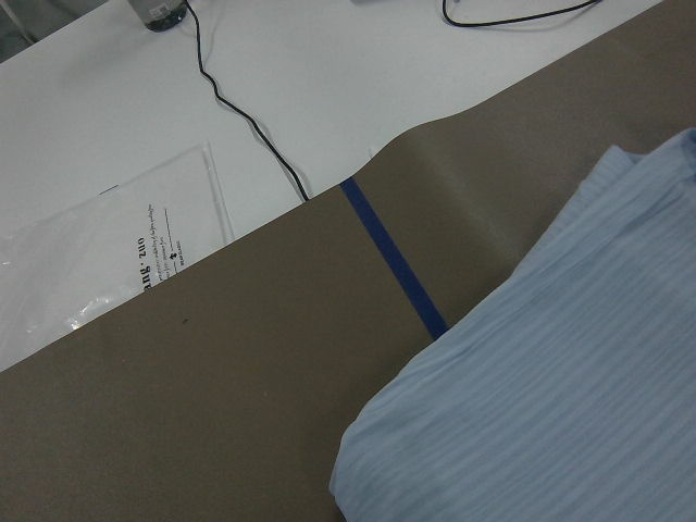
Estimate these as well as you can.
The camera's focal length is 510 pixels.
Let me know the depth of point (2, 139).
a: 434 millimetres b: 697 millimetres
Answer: b
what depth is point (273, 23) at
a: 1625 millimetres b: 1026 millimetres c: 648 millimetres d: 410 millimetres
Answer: c
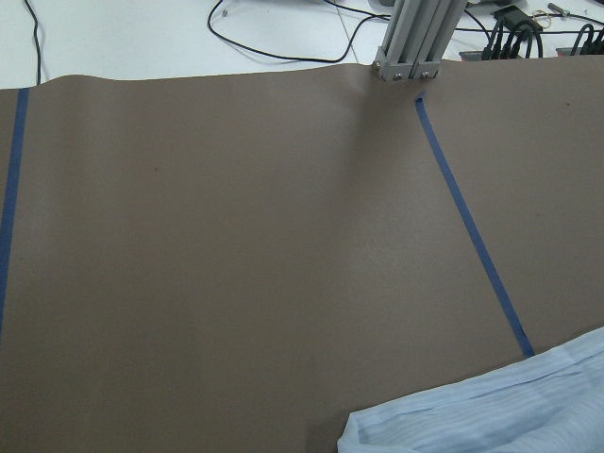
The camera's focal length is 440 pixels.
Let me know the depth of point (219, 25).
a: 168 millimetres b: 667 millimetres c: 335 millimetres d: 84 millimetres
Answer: b
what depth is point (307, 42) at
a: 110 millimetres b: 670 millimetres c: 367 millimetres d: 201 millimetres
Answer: b
